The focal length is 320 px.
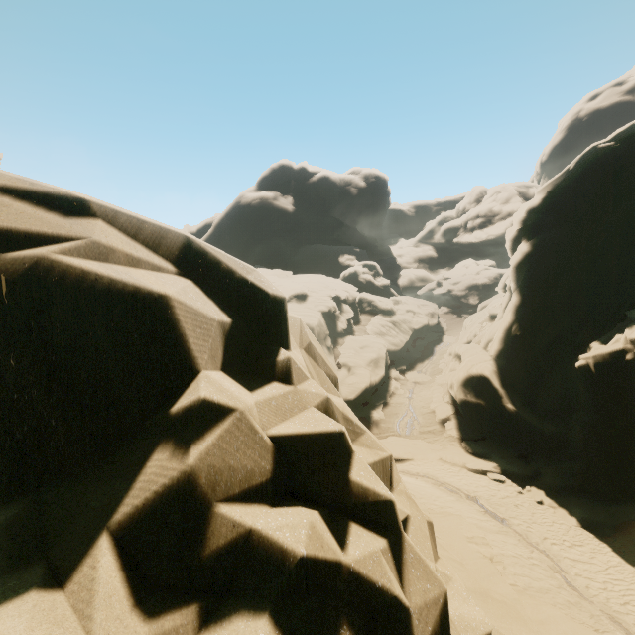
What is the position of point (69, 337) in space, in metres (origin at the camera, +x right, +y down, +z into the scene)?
(-1.31, 0.11, 1.68)

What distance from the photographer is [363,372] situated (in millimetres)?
30562

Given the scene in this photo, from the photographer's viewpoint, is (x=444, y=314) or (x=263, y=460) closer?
(x=263, y=460)

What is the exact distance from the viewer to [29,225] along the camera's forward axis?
1.71m

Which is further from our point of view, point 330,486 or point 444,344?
point 444,344

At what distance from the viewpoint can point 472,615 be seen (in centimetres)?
240

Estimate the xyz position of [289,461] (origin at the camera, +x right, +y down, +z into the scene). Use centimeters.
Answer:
(-19, 95, 210)

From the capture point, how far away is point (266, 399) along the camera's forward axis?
225 centimetres

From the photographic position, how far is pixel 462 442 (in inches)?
960

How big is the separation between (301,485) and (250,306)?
147 cm

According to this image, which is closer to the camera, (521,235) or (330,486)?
(330,486)

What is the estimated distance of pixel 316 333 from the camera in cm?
3119

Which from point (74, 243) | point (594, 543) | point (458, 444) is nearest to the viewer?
point (74, 243)

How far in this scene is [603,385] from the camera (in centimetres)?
1518

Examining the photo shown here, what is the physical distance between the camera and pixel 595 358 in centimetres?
1543

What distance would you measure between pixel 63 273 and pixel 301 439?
67.0 inches

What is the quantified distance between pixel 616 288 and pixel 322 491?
22.5m

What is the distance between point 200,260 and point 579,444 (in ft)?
74.5

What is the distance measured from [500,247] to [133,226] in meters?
85.8

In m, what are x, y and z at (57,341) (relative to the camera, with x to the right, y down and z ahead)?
(-1.35, 0.13, 1.65)

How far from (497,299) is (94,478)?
44.1 meters

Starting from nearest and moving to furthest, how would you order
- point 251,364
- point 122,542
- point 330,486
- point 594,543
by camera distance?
point 122,542, point 330,486, point 251,364, point 594,543

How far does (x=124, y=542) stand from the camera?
4.54ft
